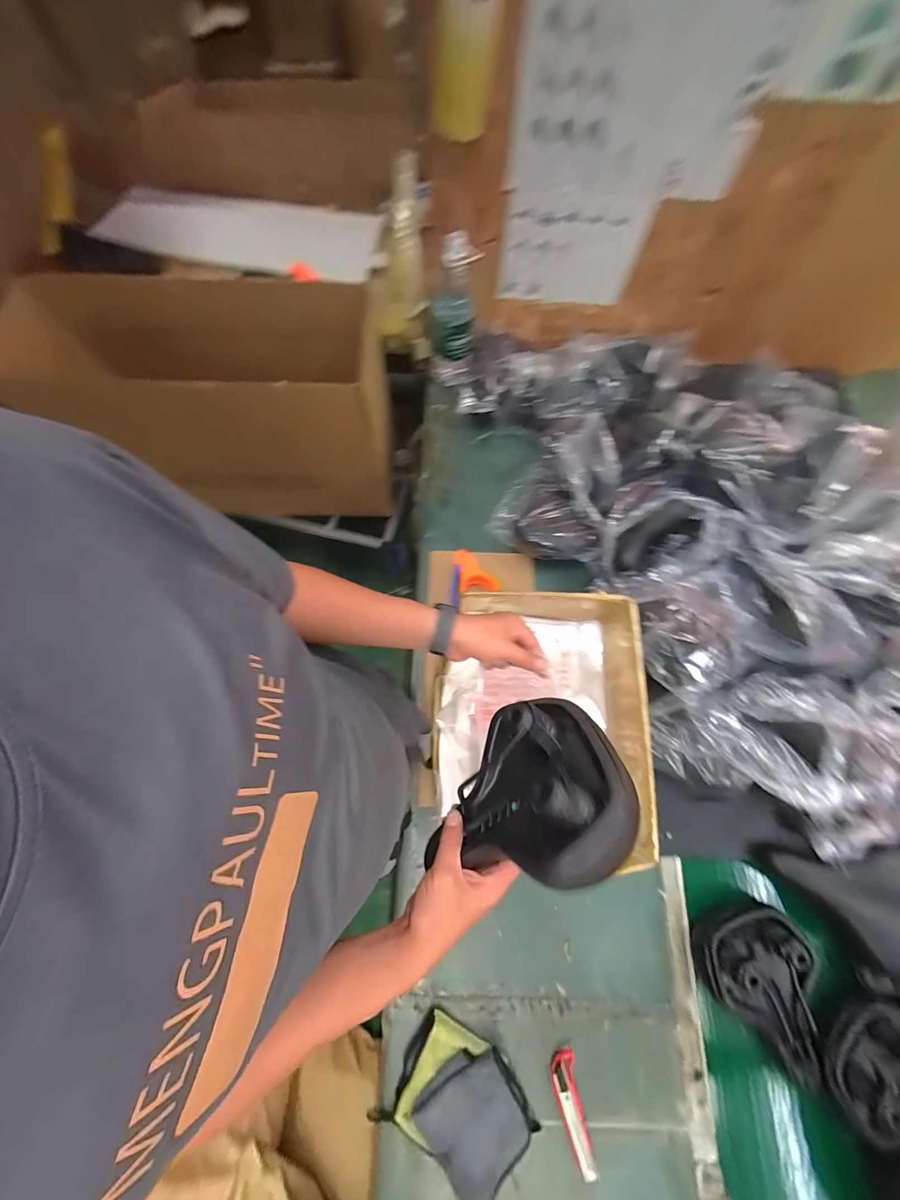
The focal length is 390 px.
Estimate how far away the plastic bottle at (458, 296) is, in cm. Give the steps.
Edges: (458, 229), (447, 361)
Actual size parallel to the image plane ≈ 31.6 cm
Apparent size = √((458 - 447)² + (361 - 229)²) = 132 px
Depth = focal length × actual size / apparent size = 390 × 31.6 / 132 = 93.4 cm
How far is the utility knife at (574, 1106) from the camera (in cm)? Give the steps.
Edges: (558, 1047), (586, 1182)
Actual size parallel to the image plane ≈ 22.1 cm
Apparent size = √((586 - 558)² + (1182 - 1047)²) = 138 px
Depth = focal length × actual size / apparent size = 390 × 22.1 / 138 = 62.5 cm
